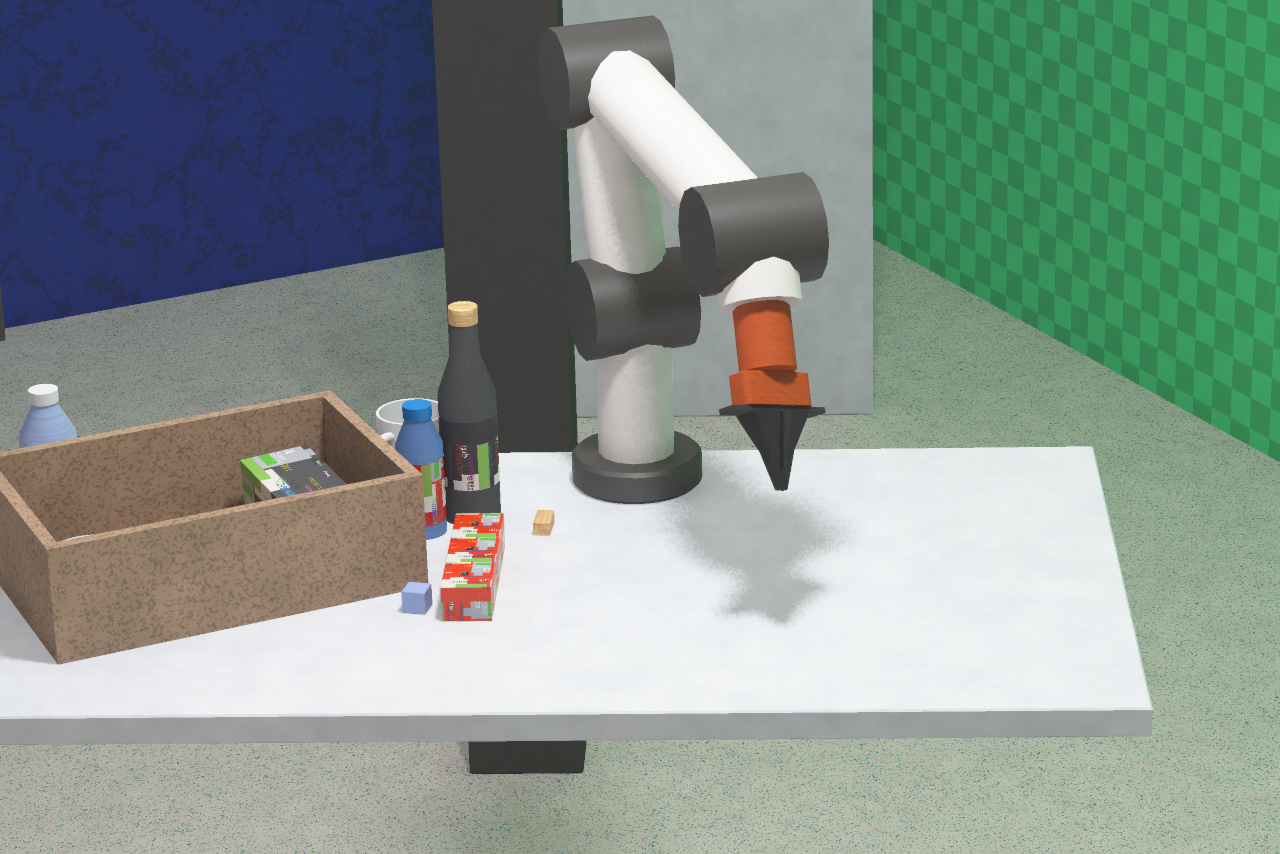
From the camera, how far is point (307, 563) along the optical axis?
11.238ft

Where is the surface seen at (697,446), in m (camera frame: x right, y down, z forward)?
(0.061, 0.021, 3.722)

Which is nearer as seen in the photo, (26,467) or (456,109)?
(26,467)

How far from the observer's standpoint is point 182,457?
3605 mm

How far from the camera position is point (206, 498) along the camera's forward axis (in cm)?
363.2

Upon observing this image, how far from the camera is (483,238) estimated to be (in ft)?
15.909

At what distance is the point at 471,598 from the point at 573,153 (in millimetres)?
2941

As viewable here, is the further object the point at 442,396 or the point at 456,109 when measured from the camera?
the point at 456,109

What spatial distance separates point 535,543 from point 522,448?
1385 millimetres

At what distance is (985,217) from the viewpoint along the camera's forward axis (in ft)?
22.740

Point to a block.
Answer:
(543, 522)

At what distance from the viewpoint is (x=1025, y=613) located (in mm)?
3398

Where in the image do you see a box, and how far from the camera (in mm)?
[473, 567], 3441 mm

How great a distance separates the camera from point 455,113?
4.783m

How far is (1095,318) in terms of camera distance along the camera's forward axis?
21.780 feet

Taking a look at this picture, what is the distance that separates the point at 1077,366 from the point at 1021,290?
27.8 cm

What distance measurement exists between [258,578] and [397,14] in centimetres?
387.8

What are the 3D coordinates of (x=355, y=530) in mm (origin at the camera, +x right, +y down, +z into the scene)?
(-278, 101, 3436)

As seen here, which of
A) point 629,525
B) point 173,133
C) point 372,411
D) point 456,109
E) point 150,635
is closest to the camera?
point 150,635
